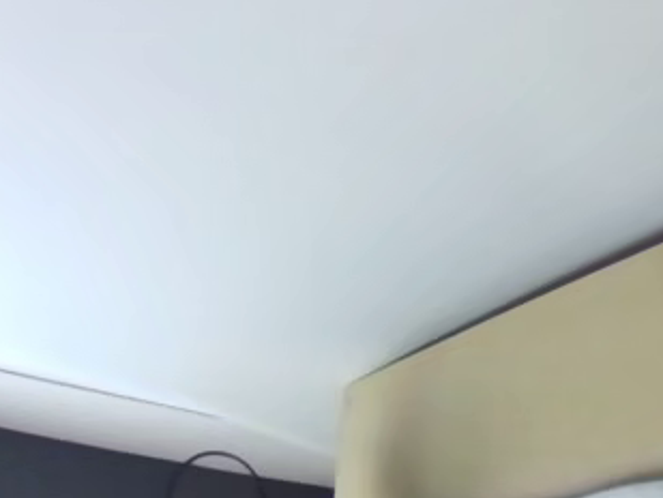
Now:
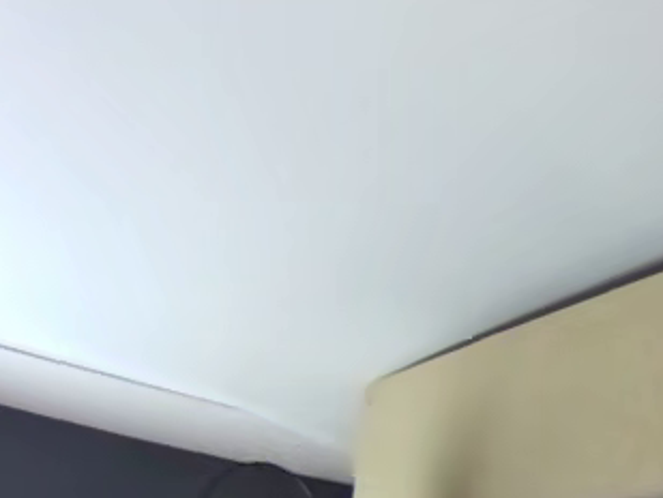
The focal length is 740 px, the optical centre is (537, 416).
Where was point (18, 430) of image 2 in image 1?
[5, 450]
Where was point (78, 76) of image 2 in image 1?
[31, 91]
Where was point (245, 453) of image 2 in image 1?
[226, 462]
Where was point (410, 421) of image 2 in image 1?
[386, 422]
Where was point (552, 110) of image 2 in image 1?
[501, 99]
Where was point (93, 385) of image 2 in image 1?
[75, 401]
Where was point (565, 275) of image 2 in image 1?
[530, 267]
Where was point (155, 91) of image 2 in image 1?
[107, 102]
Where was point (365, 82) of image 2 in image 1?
[312, 81]
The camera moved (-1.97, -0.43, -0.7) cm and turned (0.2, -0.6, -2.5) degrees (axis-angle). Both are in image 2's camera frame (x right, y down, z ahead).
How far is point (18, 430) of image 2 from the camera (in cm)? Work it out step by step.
Match in image 1: (5, 450)
Lens distortion: too large to triangulate
Estimated depth ≈ 149.6 cm
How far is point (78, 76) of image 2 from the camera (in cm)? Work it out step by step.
Match in image 1: (31, 91)
Lens distortion: too large to triangulate
Estimated depth ≈ 39.3 cm
